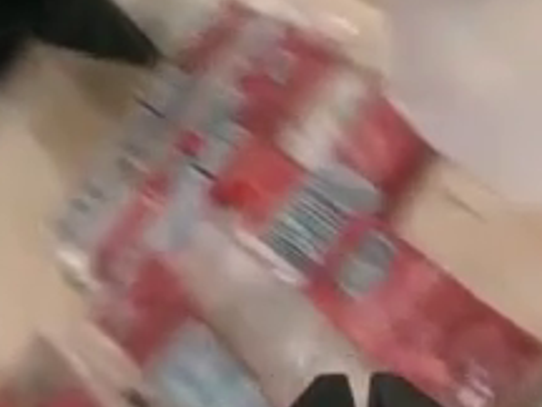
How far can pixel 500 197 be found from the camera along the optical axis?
288 millimetres

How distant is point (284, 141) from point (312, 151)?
15 millimetres

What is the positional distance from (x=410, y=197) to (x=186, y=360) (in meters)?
0.105

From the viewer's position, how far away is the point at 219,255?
30.4 cm

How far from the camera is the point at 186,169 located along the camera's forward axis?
34.7 cm

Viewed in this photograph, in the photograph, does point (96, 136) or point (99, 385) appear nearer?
point (99, 385)

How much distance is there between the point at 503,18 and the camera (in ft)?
1.073

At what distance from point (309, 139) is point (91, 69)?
274 millimetres

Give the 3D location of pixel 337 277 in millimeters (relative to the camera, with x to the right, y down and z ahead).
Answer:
(23, 25, 274)

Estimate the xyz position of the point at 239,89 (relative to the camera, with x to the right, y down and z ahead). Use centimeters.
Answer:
(-1.4, -4.9, 36.2)

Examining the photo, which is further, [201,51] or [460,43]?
[201,51]

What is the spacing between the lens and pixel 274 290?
0.929 ft

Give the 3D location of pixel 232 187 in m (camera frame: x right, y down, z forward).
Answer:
(-0.015, -0.006, 0.320)

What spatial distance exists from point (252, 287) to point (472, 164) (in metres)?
0.092

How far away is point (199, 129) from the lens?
0.359 m

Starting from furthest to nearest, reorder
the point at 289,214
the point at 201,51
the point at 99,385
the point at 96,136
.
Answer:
the point at 96,136 → the point at 201,51 → the point at 99,385 → the point at 289,214

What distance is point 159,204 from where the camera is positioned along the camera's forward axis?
1.127 feet

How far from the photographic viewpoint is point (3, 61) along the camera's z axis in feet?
2.147

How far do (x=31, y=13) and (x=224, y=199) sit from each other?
0.171 m

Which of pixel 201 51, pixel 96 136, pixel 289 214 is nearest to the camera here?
pixel 289 214

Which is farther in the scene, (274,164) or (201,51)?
(201,51)

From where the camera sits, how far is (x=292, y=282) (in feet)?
0.922

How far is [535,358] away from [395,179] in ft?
0.311
